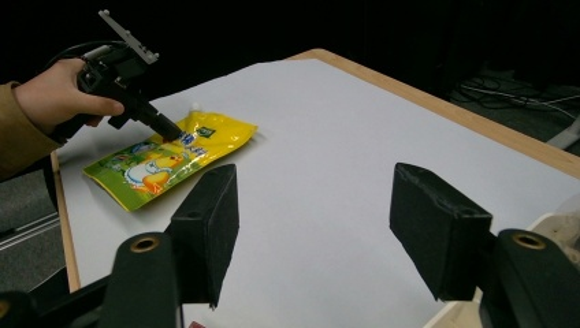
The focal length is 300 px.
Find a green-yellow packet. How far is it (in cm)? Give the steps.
Pixel: (140, 171)
Edge pixels: (107, 189), (239, 120)
Span in pixels = √((239 − 107)² + (189 − 120)²) = 149 px
Physical span ≈ 19.8 cm
Distance from the camera = focal length × physical span ÷ span in pixels = 300 × 19.8 ÷ 149 = 39.9 cm
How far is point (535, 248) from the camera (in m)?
0.06
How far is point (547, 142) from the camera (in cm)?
131.5
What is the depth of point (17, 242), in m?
1.17
